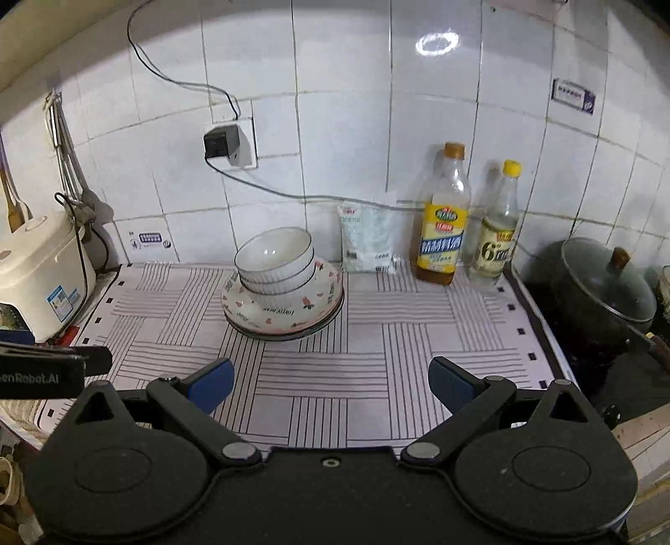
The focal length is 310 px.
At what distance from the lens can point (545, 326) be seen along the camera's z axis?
47.6cm

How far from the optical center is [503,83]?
1.273 ft

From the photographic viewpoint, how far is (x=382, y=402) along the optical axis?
0.39 meters

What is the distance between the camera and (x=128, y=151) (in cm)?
48.5

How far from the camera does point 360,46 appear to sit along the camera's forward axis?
14.85 inches

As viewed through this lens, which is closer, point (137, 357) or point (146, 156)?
point (137, 357)

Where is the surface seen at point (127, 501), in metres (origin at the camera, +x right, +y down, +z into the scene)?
(-0.034, 0.036, 0.035)

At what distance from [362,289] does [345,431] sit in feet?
0.91

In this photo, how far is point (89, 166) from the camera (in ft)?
1.63

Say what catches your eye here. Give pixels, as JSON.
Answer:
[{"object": "cable", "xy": [268, 189]}, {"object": "dark lidded pot", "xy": [603, 285]}]

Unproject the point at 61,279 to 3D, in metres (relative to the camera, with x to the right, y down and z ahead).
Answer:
(-0.553, -0.019, 0.465)

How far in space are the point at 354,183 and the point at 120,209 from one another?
51.5cm

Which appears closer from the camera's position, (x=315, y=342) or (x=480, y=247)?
(x=315, y=342)

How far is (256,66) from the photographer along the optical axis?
40.1cm

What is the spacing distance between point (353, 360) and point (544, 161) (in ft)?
1.72

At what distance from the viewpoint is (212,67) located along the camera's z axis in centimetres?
39.5

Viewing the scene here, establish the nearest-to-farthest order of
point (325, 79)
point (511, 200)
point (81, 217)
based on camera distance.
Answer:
point (325, 79) → point (511, 200) → point (81, 217)

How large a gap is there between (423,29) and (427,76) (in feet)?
0.28
